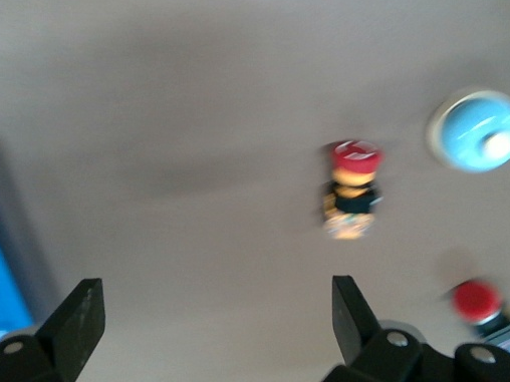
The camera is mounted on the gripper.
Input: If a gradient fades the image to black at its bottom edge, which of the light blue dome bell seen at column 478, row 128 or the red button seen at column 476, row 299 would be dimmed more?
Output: the red button
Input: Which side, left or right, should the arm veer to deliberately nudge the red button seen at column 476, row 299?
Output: right
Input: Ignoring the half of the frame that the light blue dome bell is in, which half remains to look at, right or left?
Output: left
